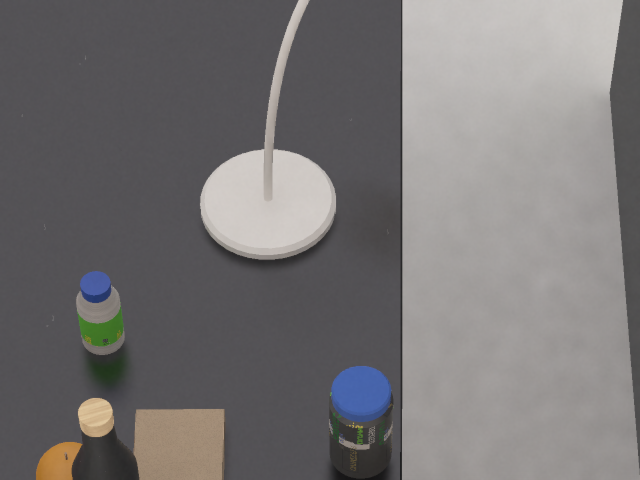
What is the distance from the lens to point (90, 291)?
2.13 metres

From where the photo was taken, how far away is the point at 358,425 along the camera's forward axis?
2.03 meters

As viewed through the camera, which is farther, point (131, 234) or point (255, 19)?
point (255, 19)

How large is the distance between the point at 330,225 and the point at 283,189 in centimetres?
6.6

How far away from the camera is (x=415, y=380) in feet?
10.27

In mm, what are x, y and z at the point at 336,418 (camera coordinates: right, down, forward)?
(16, 169, 2033)

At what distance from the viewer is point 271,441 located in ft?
6.99

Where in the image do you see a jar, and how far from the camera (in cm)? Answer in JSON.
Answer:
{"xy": [360, 422], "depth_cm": 202.5}

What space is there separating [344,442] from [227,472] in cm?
13.2

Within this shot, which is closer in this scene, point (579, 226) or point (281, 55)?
point (281, 55)

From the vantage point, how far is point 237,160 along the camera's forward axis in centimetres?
233.2

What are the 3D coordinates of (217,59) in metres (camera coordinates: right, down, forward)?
(-0.117, -0.206, 2.448)

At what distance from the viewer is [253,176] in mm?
2318

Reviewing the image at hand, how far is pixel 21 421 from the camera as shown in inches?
84.57

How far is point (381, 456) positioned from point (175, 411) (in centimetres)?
21.1

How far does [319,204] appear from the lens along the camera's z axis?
2.29m

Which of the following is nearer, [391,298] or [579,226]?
[391,298]

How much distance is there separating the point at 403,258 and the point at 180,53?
894mm
